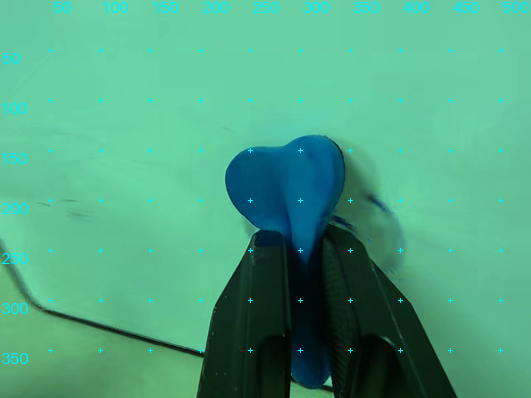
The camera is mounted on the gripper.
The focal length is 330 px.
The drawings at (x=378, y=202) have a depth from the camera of 9.8 cm.
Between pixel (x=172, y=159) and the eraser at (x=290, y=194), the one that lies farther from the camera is pixel (x=172, y=159).
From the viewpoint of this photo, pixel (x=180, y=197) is 11.6 cm away.
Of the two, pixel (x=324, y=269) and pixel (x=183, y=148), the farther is pixel (x=183, y=148).
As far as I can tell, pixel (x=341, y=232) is 8.5 cm from the camera.
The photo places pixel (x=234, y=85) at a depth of 9.3 cm.
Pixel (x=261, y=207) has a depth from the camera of 9.3 cm.
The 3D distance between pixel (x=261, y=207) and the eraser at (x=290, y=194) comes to 1.0 cm.
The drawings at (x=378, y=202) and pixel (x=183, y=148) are 6.4 cm apart.
